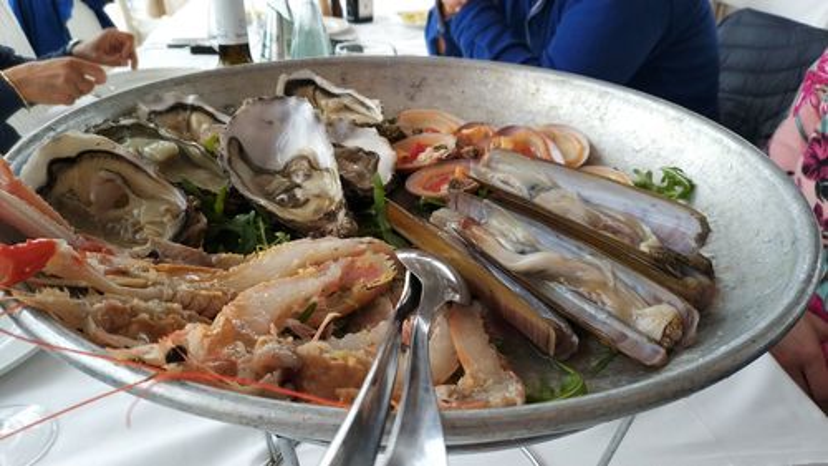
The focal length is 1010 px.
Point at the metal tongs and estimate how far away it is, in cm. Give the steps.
Pixel: (414, 385)
Endpoints: (373, 463), (436, 259)
Size in pixels = sqrt((436 - 373)^2 + (463 - 259)^2) = 214 px
Physical size: about 7.3 cm
Depth = focal length * physical size / size in pixels = 1010 * 7.3 / 214 = 34.5 cm
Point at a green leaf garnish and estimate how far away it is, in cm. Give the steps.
Pixel: (666, 183)
Endpoints: (633, 173), (694, 188)
Size in pixels = sqrt((694 - 633)^2 + (188 - 173)^2) = 63 px
Physical size: about 3.4 cm
Depth = focal length * physical size / size in pixels = 1010 * 3.4 / 63 = 54.5 cm
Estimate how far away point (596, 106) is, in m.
0.601
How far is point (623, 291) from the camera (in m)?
0.458
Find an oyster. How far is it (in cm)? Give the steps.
Pixel: (105, 189)
Endpoints: (32, 156), (181, 226)
Size in pixels = sqrt((181 - 32)^2 + (226 - 156)^2) = 165 px
Physical size: about 8.1 cm
Depth = focal length * physical size / size in pixels = 1010 * 8.1 / 165 = 49.6 cm
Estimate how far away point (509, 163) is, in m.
0.543
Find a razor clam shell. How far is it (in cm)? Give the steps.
Pixel: (583, 249)
Endpoints: (457, 193), (696, 319)
Size in pixels = sqrt((696 - 457)^2 + (319 - 193)^2) = 270 px
Physical size: about 12.9 cm
Depth = focal length * physical size / size in pixels = 1010 * 12.9 / 270 = 48.3 cm
